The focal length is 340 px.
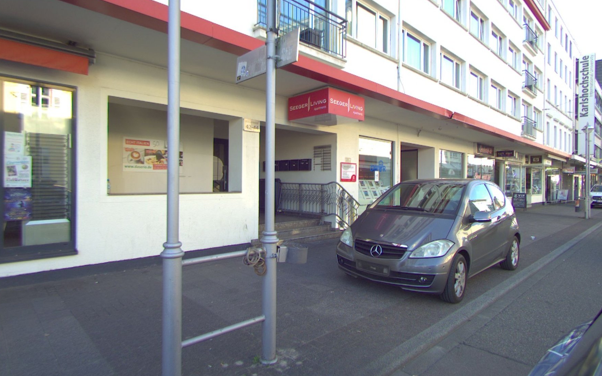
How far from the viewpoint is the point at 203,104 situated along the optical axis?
6281 millimetres

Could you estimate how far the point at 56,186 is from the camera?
15.9ft

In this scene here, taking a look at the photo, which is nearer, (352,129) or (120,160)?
(120,160)

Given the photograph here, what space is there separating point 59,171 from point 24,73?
4.45 ft

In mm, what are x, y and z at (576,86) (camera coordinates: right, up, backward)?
(27435, 9748, -34896)

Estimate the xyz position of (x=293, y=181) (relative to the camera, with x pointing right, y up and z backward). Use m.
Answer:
(-0.23, 0.18, -9.89)

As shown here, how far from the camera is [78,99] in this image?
482 centimetres

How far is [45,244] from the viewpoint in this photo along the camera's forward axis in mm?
4651

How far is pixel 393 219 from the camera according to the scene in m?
4.91

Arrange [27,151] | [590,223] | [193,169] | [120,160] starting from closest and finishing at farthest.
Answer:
[27,151], [120,160], [193,169], [590,223]

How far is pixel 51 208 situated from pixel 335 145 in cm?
645

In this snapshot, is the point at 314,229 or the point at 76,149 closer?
the point at 76,149

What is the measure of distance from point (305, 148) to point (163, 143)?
3993mm

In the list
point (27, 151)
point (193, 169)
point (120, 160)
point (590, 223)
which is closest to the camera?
point (27, 151)

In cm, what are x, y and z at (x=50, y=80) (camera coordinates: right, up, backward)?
(-356, 146, -463)

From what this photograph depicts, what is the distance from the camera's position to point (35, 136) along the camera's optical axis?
4653 mm

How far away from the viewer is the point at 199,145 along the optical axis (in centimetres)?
1695

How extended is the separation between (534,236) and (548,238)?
379 millimetres

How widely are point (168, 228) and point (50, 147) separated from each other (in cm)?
212

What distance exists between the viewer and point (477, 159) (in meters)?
17.5

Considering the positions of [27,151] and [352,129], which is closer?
[27,151]

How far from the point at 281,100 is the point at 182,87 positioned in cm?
82

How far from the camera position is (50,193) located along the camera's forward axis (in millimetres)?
4789
